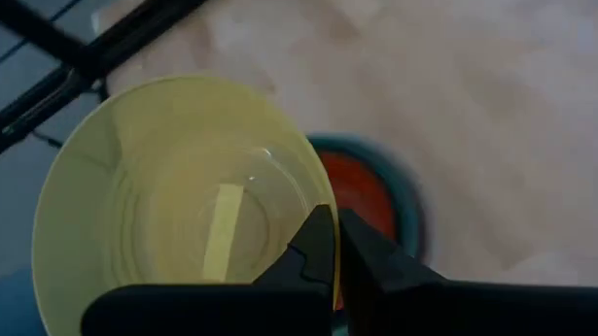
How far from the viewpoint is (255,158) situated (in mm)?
145

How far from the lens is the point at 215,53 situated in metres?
0.480

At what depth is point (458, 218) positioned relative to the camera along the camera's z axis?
298 mm

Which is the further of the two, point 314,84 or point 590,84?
point 314,84

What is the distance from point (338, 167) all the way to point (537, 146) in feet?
0.630

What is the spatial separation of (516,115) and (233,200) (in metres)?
0.302

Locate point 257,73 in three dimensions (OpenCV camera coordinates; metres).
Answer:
(-0.058, -0.131, 0.439)

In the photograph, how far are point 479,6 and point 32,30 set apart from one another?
0.604 meters

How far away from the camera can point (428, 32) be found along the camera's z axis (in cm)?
37.2

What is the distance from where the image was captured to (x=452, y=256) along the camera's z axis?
0.289 meters

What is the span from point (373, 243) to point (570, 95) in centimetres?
34.1

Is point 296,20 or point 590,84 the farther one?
point 296,20

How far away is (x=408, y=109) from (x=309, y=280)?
0.323 metres

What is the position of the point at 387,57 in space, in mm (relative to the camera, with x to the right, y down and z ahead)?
(106, -132, 378)

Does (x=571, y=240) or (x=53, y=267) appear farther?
(x=571, y=240)

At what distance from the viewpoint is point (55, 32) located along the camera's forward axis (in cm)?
48.8

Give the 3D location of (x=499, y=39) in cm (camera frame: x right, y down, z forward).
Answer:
(21.8, -14.0, 34.1)

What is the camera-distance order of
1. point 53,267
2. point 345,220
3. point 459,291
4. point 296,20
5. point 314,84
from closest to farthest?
1. point 459,291
2. point 345,220
3. point 53,267
4. point 314,84
5. point 296,20

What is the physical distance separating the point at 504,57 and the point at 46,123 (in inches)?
28.36

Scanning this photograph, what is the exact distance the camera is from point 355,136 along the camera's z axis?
0.359 m

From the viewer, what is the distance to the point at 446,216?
302mm

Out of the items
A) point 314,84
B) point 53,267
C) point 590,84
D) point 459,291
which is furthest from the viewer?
point 314,84

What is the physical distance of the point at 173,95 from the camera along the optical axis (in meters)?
0.136
